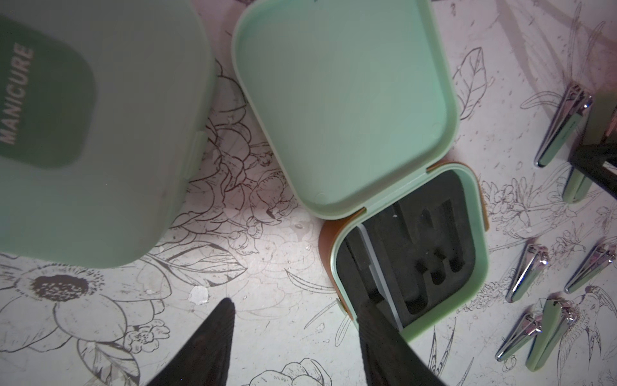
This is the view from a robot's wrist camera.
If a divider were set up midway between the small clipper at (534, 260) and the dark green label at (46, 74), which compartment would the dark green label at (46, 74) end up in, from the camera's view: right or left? left
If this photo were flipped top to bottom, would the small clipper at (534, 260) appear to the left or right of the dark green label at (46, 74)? right
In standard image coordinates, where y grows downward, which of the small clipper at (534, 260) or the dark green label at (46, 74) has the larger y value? the small clipper
